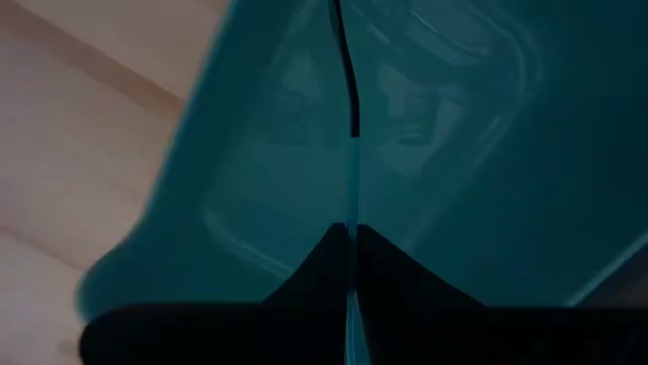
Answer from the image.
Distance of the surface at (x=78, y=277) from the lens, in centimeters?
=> 21.5 centimeters
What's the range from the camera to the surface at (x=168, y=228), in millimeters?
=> 169 millimeters
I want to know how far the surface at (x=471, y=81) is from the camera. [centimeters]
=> 15.7 centimeters
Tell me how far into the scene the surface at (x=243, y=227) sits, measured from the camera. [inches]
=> 7.6 inches
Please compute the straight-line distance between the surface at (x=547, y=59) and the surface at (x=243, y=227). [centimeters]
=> 17.7 centimeters
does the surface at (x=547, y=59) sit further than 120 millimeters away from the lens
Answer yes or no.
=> yes
